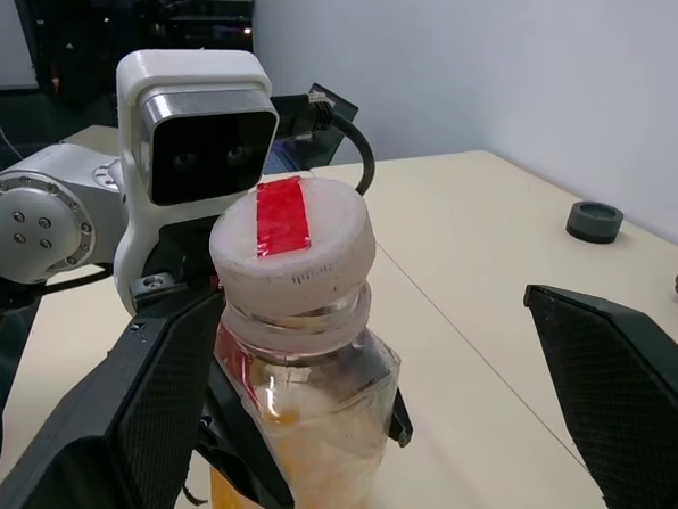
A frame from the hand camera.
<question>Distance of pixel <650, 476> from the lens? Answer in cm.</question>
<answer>6.4 centimetres.</answer>
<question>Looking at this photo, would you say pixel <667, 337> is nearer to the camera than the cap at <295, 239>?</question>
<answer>Yes.</answer>
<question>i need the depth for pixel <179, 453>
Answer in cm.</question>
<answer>7.1 centimetres.</answer>
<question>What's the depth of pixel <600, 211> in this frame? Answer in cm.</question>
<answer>58.9 centimetres.</answer>
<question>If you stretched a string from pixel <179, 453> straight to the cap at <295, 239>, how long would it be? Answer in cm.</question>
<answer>5.1 centimetres.</answer>
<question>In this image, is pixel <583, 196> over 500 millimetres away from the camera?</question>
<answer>Yes.</answer>
